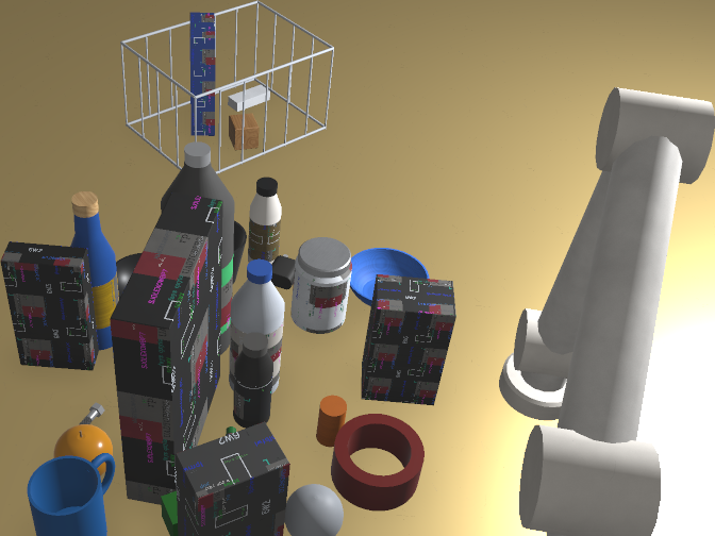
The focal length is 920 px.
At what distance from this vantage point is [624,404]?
0.719 meters

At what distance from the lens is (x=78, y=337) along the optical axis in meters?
1.148

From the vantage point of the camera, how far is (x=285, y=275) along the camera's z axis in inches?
52.43

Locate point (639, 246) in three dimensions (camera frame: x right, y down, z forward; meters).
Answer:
(0.241, -0.019, 0.791)

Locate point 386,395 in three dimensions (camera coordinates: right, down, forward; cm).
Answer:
(3.8, 16.5, 119.7)

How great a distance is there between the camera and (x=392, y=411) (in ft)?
3.923

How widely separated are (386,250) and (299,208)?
0.633 feet

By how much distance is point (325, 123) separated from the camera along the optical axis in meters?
1.671

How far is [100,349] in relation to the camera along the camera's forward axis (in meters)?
1.217

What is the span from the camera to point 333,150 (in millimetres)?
1630

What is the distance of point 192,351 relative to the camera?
985 mm

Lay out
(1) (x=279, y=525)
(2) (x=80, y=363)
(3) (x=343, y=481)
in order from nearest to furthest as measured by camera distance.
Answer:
(1) (x=279, y=525), (3) (x=343, y=481), (2) (x=80, y=363)

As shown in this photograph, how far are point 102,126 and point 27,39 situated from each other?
34.8cm

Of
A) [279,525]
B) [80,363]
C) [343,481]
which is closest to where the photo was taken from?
[279,525]

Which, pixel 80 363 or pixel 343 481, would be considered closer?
pixel 343 481

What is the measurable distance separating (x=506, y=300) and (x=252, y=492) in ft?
1.960

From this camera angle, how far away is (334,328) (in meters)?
1.281

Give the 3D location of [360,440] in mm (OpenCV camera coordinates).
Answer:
(3, 212, 1129)

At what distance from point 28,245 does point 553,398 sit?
2.246ft

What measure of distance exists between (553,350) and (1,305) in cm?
74.5

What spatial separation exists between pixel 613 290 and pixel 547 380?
43.7 centimetres
